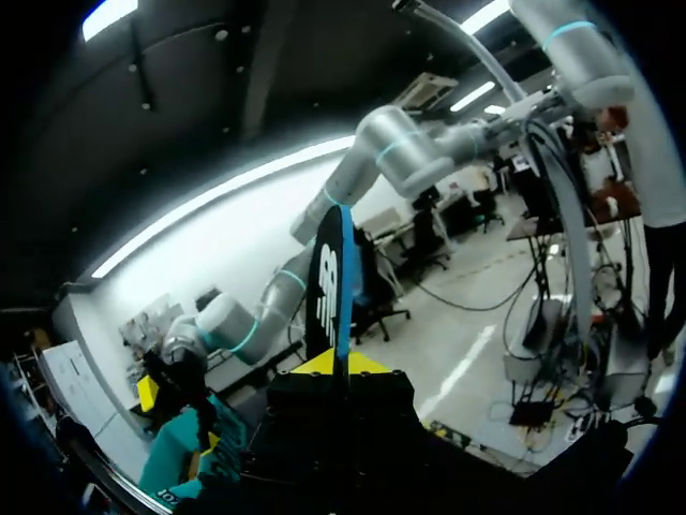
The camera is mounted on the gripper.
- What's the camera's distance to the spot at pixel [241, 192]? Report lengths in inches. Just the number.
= 116.1
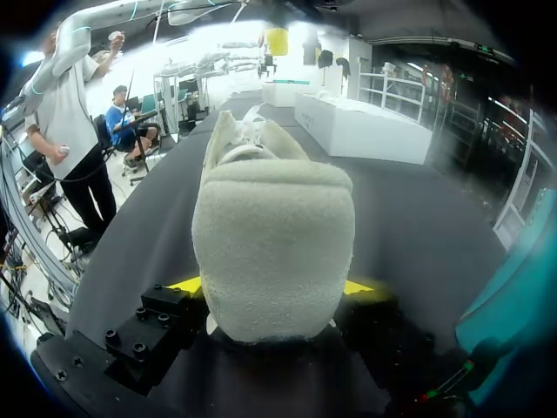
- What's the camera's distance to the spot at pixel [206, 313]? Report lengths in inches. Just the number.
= 3.6
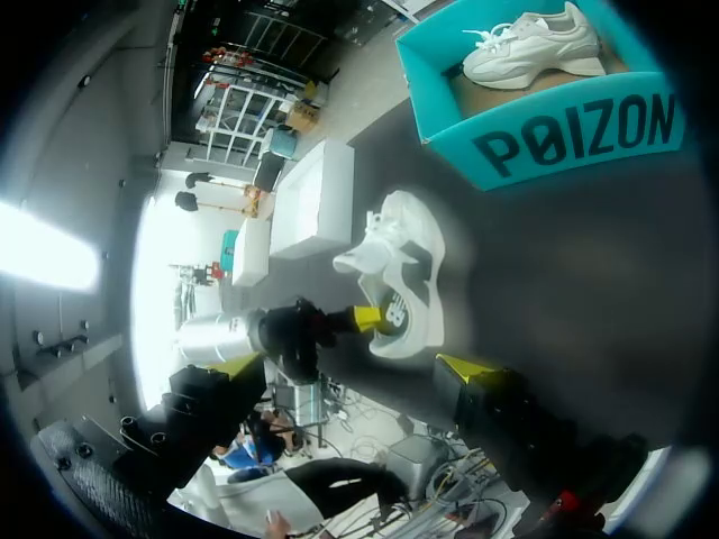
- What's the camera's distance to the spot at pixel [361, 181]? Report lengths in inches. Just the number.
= 22.9
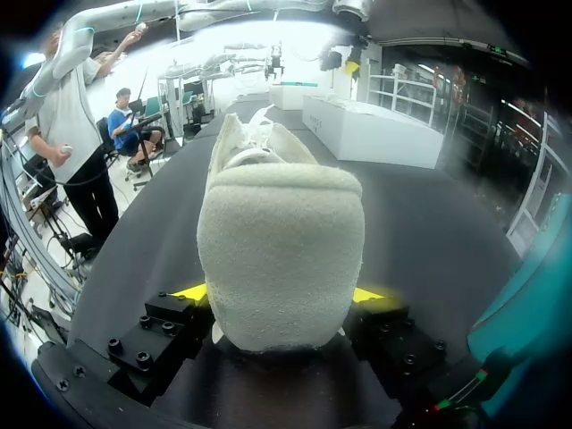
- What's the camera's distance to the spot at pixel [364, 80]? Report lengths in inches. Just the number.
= 137.6
